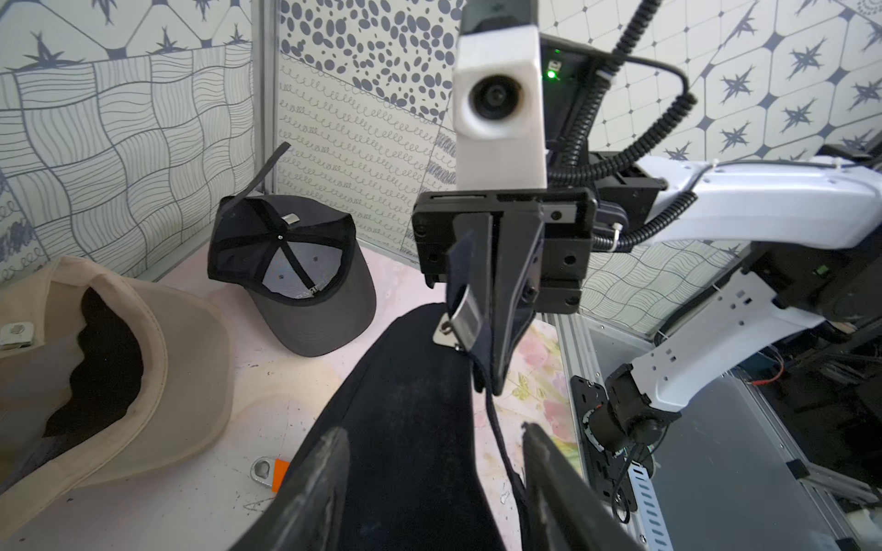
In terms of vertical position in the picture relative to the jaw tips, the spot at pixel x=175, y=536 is further down.
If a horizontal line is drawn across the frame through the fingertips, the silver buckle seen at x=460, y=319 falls above it.
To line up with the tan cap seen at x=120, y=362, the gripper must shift left.
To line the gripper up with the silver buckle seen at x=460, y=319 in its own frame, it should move 0.9 centimetres right and 2.1 centimetres up.
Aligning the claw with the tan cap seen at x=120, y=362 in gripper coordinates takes 34.8 centimetres left and 15.4 centimetres down.
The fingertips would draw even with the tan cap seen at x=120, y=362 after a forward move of 19.9 centimetres.
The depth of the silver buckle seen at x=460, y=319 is 11.4 centimetres.
